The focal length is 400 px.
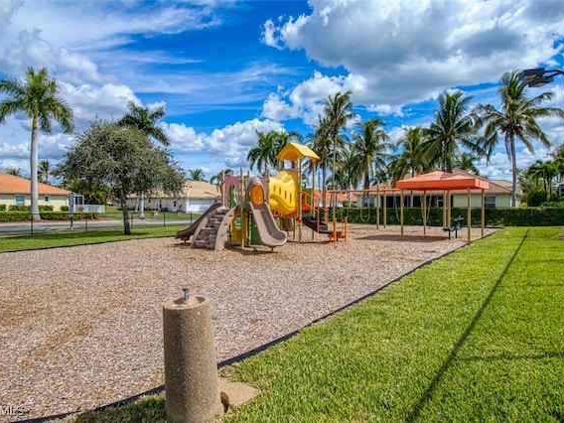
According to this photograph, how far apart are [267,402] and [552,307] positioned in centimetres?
412

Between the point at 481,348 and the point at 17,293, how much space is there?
7101 mm

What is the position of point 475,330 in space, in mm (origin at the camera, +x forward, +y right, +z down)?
(4299, 2072, 1275)

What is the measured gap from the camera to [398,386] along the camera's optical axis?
3088 mm

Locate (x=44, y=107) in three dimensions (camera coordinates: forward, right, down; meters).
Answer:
(27.78, -16.93, -7.38)

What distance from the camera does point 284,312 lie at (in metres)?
5.61

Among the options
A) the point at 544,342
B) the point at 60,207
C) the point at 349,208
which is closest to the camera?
the point at 544,342

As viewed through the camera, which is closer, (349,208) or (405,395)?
(405,395)

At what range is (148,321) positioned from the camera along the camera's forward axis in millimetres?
5207

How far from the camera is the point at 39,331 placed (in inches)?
191

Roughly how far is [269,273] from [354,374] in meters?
5.42

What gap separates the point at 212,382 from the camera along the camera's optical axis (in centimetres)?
274

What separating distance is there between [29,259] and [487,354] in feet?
35.7

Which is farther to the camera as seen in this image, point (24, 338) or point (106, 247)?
point (106, 247)

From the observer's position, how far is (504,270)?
7.80 meters

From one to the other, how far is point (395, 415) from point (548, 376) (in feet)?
4.66

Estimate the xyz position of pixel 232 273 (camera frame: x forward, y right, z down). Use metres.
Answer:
(8.60, -1.07, 1.35)

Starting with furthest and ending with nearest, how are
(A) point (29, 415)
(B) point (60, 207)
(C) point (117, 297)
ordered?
1. (B) point (60, 207)
2. (C) point (117, 297)
3. (A) point (29, 415)

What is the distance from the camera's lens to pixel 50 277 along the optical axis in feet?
26.4

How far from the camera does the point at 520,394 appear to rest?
2.92 m

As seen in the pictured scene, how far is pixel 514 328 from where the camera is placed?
430 cm

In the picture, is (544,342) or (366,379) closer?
(366,379)

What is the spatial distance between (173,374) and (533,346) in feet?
10.9
